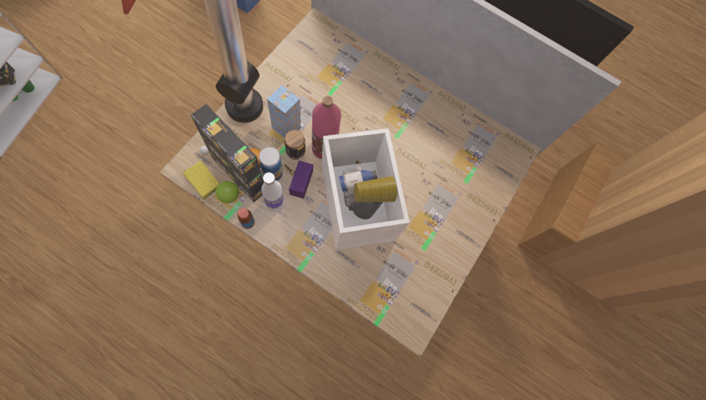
(1) Distance between the bottle at <272, 193> and pixel <287, 241> please
In m, please. Return JSON.
Solution: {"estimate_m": 0.19}
(2) Now find how far the sponge at <201, 179> is from the jar at <270, 162>. In m, please. Return JSON.
Solution: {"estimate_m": 0.26}
(3) How far is pixel <161, 61> away from pixel <291, 190> in m? Return JSON.
Solution: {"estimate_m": 1.49}
(4) is the camera less than 3 m away from the jar at <270, 162>
Return JSON.
Solution: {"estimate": true}
(5) Please report the distance between the lens and the bottle at <272, 193>. In m, please. Return JSON.
Solution: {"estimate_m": 1.30}
